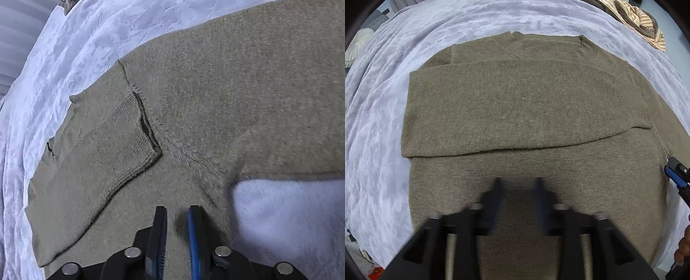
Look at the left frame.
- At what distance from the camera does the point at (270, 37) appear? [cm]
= 12.6
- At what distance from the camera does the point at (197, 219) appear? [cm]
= 10.8
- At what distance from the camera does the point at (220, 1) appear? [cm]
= 16.4
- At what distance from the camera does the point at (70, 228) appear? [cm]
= 23.1
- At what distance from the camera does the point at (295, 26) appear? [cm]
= 11.2
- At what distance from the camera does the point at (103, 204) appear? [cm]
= 19.6
